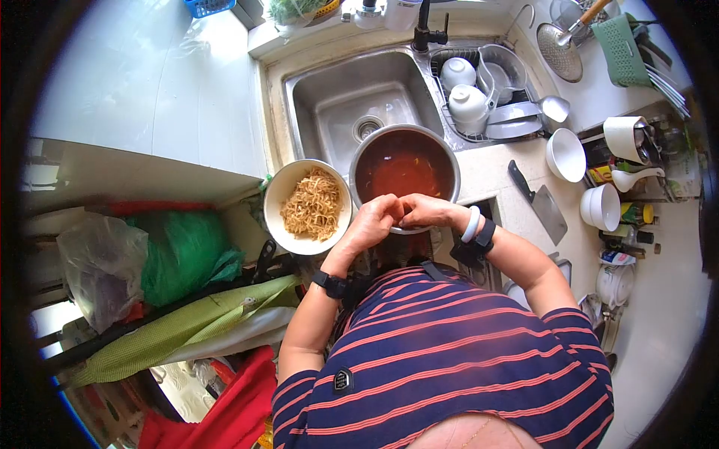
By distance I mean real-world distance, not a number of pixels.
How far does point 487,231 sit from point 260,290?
493 millimetres

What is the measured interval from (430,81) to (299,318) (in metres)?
0.646

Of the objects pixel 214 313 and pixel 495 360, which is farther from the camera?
pixel 214 313

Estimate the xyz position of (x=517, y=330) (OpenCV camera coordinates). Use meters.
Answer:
(0.163, 0.120, 0.191)

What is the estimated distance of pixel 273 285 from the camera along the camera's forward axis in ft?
1.705

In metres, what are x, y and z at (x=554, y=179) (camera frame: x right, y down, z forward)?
(0.516, -0.116, 0.474)

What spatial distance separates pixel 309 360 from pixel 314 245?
0.269 meters

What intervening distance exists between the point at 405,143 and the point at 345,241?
252mm

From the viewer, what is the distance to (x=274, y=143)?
0.547 metres

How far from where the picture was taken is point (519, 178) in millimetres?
489

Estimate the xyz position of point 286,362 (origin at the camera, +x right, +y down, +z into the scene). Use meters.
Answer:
(-0.128, 0.223, 0.294)

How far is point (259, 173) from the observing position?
474 millimetres

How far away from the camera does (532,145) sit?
49.0 centimetres

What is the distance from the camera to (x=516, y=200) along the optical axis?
19.91 inches

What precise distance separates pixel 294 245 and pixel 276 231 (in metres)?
0.054

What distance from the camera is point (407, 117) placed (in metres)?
0.727

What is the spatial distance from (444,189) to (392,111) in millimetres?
423

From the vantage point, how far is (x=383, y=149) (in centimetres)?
47.7

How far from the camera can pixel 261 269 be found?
58.0 cm
